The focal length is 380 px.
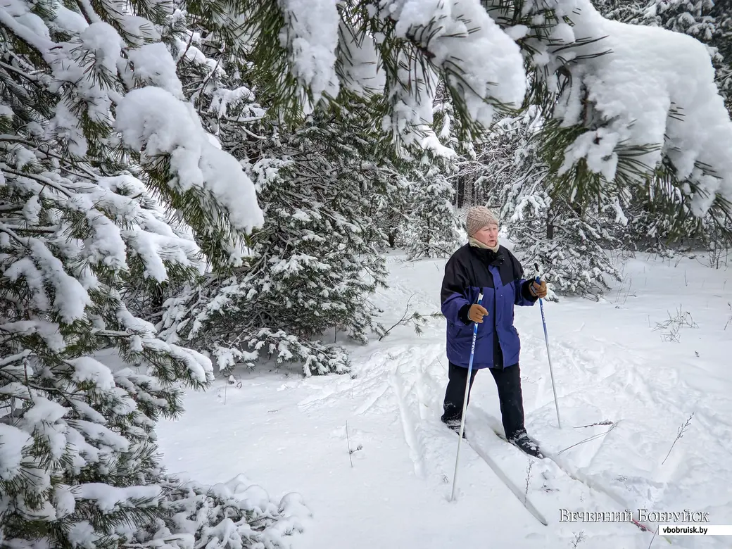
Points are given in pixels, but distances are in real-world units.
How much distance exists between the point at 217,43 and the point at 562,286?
8448 millimetres

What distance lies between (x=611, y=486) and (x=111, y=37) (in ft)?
13.6

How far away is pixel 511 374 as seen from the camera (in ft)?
12.0

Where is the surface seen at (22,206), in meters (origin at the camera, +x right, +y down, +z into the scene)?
(-1.87, -0.37, 2.05)

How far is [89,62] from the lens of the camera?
1.44 metres

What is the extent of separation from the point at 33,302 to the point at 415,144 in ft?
6.11

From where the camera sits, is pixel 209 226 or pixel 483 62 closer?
pixel 483 62

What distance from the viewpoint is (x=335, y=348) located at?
5.91 m

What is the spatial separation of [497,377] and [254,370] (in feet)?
12.5

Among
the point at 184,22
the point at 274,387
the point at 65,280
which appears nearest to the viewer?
the point at 65,280

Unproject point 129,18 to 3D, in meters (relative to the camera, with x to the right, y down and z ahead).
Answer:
(-1.08, -1.17, 1.72)

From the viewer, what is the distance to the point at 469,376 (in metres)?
3.56

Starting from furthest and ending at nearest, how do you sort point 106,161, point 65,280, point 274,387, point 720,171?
point 274,387
point 106,161
point 65,280
point 720,171

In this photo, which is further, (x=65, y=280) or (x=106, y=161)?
(x=106, y=161)

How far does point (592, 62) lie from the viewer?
1.00m

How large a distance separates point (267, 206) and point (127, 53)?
13.1 feet

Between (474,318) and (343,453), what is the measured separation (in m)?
1.86

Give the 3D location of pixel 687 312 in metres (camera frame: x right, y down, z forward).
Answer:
(5.85, 0.69, 6.86)

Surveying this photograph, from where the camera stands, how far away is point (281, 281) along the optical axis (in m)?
5.38

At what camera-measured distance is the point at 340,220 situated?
5832 millimetres

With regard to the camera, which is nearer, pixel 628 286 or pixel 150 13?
pixel 150 13

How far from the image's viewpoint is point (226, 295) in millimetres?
5336

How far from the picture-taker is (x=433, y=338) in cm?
695
